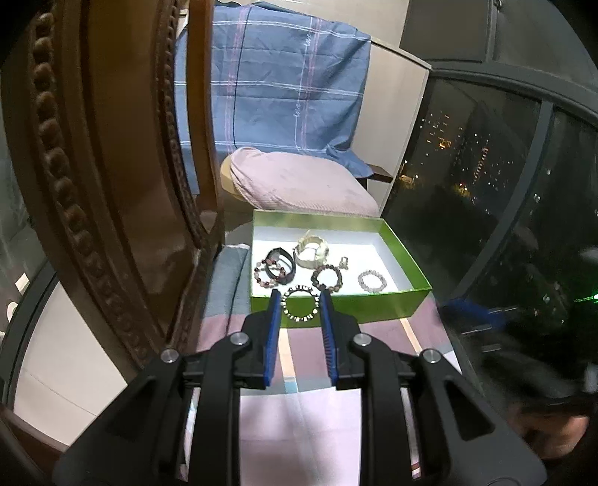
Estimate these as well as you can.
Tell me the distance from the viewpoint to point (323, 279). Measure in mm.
397 mm
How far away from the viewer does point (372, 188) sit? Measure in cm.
127.8 cm
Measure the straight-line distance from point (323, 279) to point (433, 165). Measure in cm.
96.9 cm
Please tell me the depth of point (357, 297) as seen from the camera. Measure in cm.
28.1 cm
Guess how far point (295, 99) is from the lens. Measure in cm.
89.7 cm
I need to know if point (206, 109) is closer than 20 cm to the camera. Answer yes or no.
no
